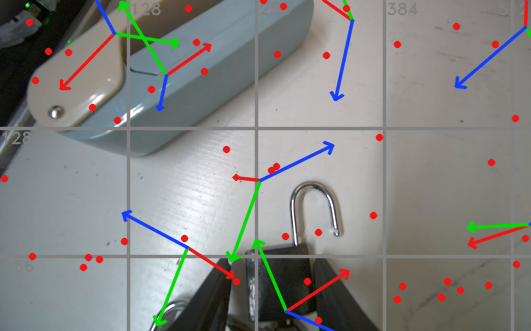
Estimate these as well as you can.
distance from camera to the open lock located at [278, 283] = 9.0 cm
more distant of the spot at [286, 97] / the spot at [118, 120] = the spot at [286, 97]
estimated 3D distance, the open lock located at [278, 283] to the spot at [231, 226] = 3.8 cm
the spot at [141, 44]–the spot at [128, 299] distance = 12.9 cm
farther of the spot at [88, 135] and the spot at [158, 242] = the spot at [158, 242]
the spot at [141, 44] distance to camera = 10.0 cm
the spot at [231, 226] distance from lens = 10.7 cm
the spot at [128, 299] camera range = 10.0 cm
